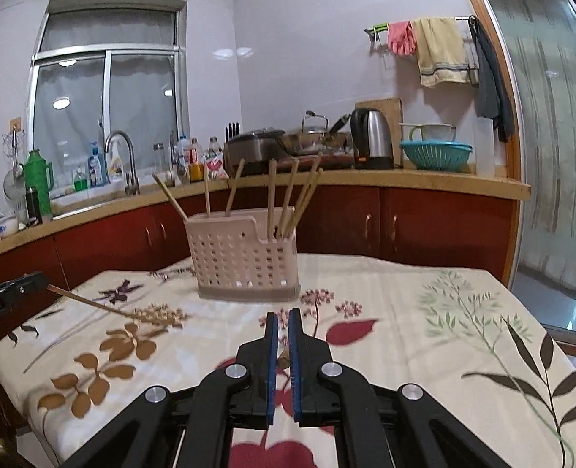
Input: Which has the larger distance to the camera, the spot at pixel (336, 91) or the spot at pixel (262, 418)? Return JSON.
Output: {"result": "spot at pixel (336, 91)"}
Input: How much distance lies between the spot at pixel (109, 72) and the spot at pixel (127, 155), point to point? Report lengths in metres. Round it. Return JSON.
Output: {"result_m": 0.63}
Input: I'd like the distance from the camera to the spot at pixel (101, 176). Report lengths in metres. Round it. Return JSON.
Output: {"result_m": 1.16}
